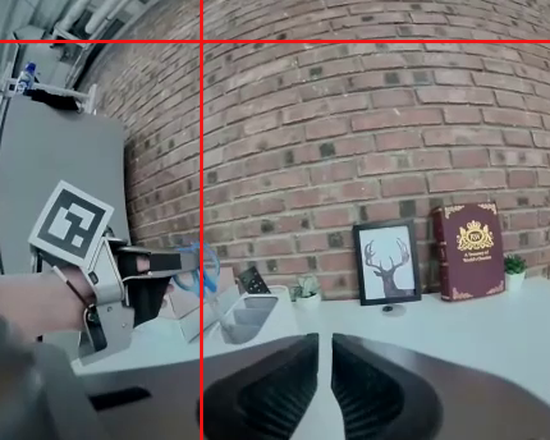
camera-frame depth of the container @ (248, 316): 34 cm
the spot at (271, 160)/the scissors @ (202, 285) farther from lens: the spot at (271, 160)
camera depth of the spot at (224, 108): 61 cm
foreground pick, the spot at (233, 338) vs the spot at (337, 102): the spot at (233, 338)
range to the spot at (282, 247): 55 cm
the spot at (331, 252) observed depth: 49 cm
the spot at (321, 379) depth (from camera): 22 cm
